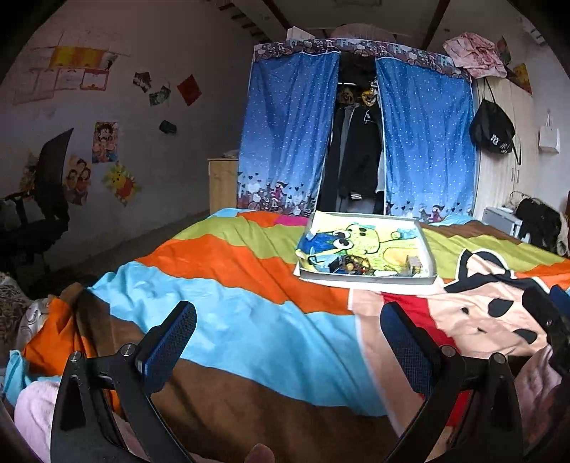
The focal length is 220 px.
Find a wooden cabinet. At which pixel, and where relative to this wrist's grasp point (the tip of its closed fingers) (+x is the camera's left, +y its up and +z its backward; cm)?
[222,186], offset (53.6, 48.5, -161.1)

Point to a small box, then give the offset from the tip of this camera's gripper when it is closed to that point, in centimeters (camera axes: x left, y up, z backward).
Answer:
(413, 264), offset (-29.3, -2.2, -31.1)

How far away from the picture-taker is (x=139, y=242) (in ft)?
5.649

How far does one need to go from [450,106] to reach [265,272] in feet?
4.806

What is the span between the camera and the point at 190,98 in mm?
2006

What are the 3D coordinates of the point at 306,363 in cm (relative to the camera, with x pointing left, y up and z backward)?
(-2.9, -17.8, -28.0)

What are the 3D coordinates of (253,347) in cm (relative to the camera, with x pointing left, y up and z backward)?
(4.6, -15.3, -28.1)

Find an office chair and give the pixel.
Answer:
(49, 199)

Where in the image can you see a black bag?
(493, 132)

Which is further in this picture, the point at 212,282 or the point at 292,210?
the point at 292,210

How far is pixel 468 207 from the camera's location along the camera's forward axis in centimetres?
101.0

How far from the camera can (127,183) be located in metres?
1.571

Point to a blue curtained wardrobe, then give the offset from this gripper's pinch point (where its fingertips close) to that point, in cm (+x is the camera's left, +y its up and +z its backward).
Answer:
(359,142), offset (-45.7, 64.3, -108.3)

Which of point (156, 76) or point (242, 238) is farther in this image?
point (156, 76)

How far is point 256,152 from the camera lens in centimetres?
139.6

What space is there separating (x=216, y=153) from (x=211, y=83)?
3.331 ft

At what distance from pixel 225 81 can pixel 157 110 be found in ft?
4.295

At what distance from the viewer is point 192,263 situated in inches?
20.00

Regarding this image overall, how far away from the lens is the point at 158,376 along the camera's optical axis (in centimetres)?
6.1

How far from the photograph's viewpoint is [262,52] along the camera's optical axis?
1133 mm

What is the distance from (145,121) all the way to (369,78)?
197.3 centimetres

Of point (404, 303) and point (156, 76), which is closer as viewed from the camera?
point (404, 303)

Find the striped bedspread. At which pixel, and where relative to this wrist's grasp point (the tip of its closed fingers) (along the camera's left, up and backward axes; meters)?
(232, 271), offset (0.123, -0.037, -0.356)
